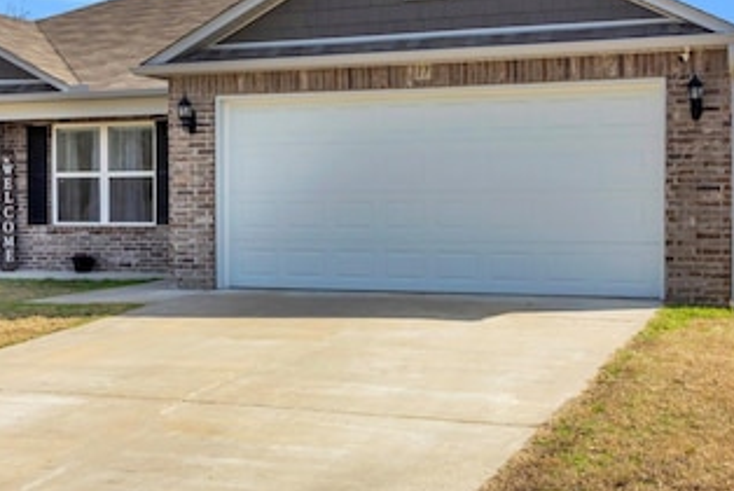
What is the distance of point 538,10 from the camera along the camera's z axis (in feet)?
40.4

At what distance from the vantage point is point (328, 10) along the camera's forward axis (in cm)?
1315

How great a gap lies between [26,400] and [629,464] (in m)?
4.19

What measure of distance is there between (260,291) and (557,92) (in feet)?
13.8

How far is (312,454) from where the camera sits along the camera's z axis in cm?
620

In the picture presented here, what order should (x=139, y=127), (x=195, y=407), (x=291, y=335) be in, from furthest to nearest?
1. (x=139, y=127)
2. (x=291, y=335)
3. (x=195, y=407)

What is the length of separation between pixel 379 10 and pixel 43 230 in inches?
281

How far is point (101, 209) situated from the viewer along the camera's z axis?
16.8m

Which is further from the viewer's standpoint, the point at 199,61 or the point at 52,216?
the point at 52,216

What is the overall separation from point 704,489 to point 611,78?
734 centimetres

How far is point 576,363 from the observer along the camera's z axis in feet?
27.6

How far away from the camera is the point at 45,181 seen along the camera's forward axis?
17060mm

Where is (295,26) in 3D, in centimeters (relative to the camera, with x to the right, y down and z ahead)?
(-87, -267, 1328)

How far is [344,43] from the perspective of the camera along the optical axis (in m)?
13.0

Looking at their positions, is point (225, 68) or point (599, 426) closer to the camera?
point (599, 426)

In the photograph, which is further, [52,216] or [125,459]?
[52,216]

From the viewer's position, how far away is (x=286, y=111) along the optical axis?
1335 cm

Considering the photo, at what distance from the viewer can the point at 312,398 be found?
747 cm

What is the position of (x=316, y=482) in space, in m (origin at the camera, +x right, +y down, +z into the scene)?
(-0.26, 1.23, 5.70)

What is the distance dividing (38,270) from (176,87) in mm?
4985

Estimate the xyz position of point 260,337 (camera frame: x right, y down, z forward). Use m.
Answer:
(-0.94, 0.81, 9.70)

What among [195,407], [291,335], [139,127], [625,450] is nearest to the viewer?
[625,450]

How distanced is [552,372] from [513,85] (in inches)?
196
